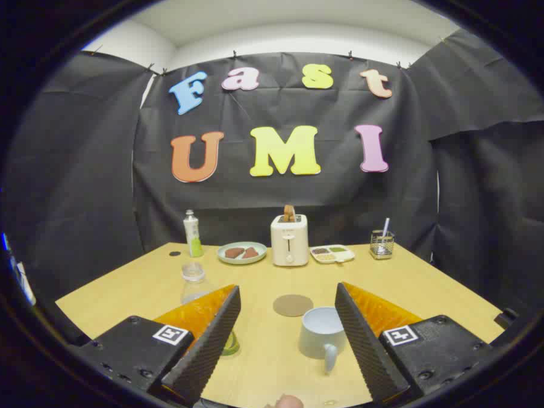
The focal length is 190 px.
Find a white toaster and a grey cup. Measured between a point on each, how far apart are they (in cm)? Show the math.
White toaster: pixel (289, 240), depth ≈ 63.1 cm
Grey cup: pixel (321, 329), depth ≈ 21.4 cm
Difference across the image ≈ 8.9 cm
Depth difference = 63.1 − 21.4 = 41.7 cm
Total distance = √(difference across the image² + depth difference²) = √(8.9² + 41.7²) = 42.6 cm
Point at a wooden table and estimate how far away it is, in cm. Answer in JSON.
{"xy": [141, 285], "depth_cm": 39.4}
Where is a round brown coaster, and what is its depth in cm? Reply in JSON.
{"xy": [292, 305], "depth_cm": 39.6}
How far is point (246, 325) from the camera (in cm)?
31.2
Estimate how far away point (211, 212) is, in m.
0.911
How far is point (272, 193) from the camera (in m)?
0.925
